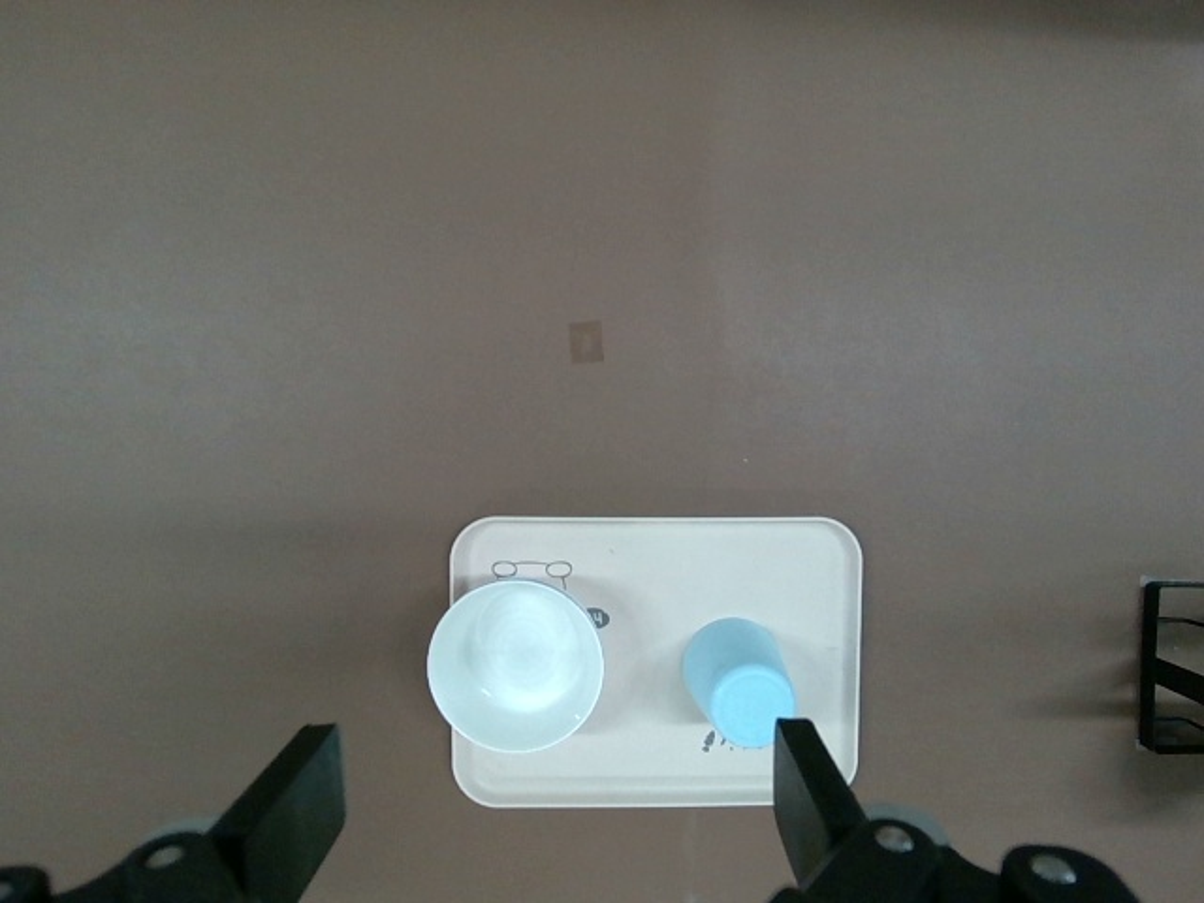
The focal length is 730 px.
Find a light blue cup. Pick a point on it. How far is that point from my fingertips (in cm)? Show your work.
Where the fingertips would meet: at (562, 735), depth ≈ 16.4 cm
Light blue cup: at (734, 668), depth ≈ 46.8 cm
Forward = object depth − fingertip depth = 46.8 − 16.4 = 30.4 cm
Right of the fingertips ≈ 9.2 cm
Down from the fingertips ≈ 7.2 cm
Total distance = √(forward² + right² + down²) = √(30.4² + 9.2² + 7.2²) = 32.6 cm
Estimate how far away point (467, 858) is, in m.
0.56
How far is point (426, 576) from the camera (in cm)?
54.6
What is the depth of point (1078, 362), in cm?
54.6
